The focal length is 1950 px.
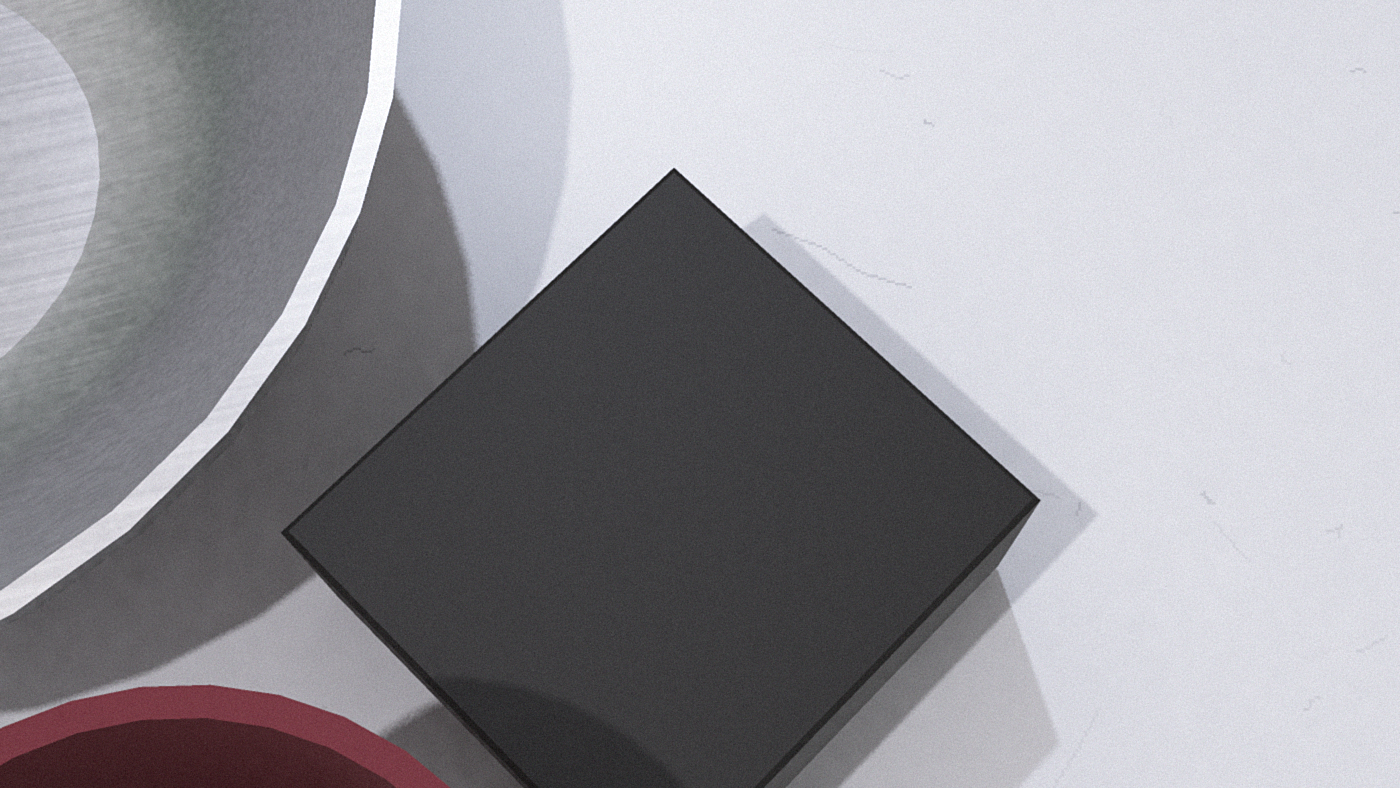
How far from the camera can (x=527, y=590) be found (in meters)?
0.231

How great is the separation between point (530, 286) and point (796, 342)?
0.057m

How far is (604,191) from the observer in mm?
288

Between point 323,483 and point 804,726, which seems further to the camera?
point 323,483

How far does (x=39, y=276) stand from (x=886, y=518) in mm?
130

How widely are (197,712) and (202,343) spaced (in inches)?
3.80

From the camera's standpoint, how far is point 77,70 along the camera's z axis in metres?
0.289

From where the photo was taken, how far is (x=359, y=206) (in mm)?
228

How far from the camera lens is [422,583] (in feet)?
0.758

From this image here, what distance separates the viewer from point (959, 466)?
23.5 cm

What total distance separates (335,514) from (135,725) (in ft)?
0.196

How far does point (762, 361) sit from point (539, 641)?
4.4cm

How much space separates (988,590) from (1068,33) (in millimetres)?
87

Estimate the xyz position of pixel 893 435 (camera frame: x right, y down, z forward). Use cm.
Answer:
(2.3, 0.5, 23.6)

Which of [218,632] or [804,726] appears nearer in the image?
[804,726]

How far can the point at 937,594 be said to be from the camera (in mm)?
231

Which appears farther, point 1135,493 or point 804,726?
point 1135,493

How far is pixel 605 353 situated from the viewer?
240 millimetres

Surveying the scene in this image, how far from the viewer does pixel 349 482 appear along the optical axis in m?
0.235

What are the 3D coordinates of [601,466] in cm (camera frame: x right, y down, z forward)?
(-1.2, 0.9, 23.5)

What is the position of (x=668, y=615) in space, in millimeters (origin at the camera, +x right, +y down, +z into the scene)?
(-4, 26, 230)
